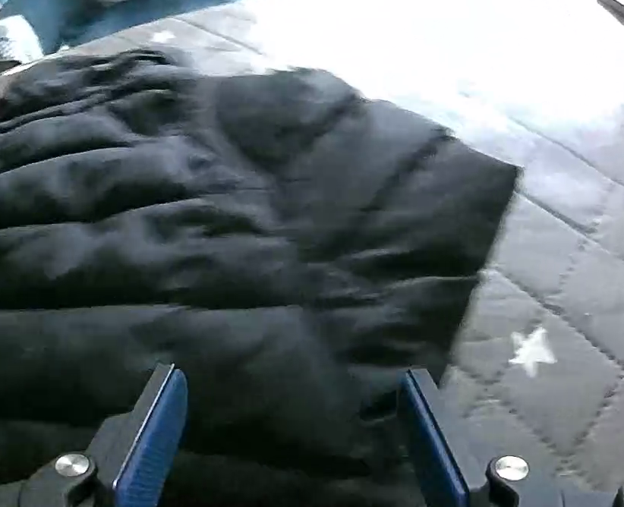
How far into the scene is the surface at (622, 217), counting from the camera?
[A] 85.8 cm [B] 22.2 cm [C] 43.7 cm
B
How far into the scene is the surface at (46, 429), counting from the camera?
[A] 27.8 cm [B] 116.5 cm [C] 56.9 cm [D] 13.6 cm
D
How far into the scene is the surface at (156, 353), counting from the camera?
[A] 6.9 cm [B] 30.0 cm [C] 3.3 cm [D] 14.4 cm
D
